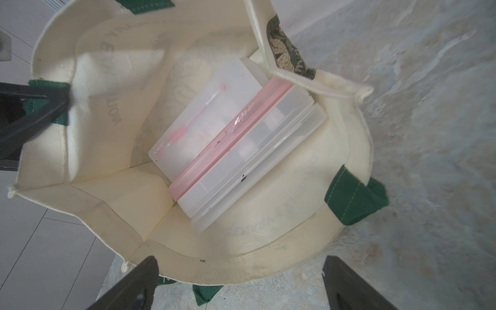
Query: fingertips—the bag at (88, 193) distance? No need to be exact.
Result: 21 cm
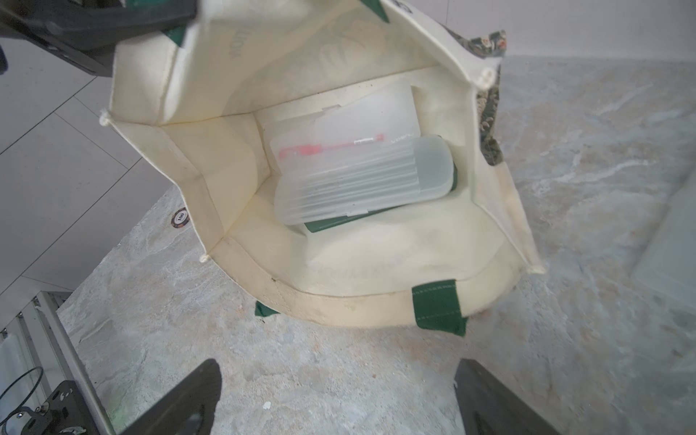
Query: fingertips—the canvas bag at (358, 305) distance? No need to be exact.
Result: 16 cm
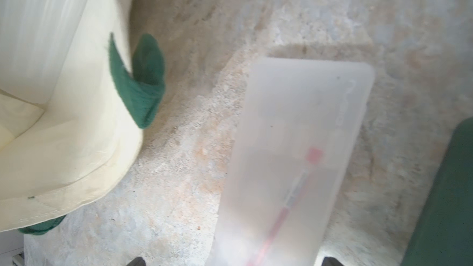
Query: fingertips—the frosted pencil case at (289, 170) distance? No need to be exact.
Result: 7 cm
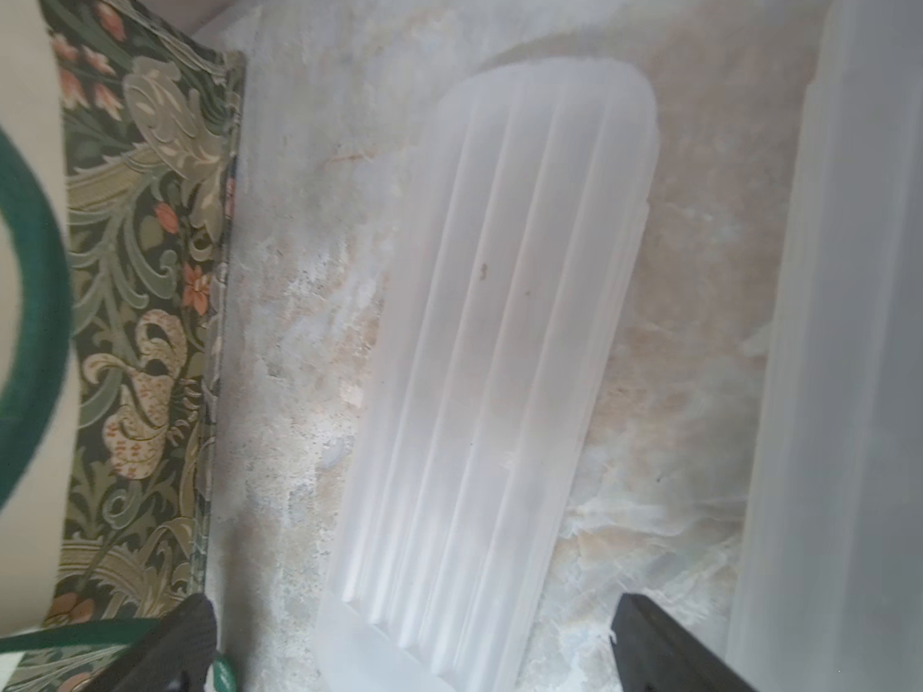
Query: fingertips—the ribbed case at (484, 380) distance? No need to be exact.
Result: 8 cm
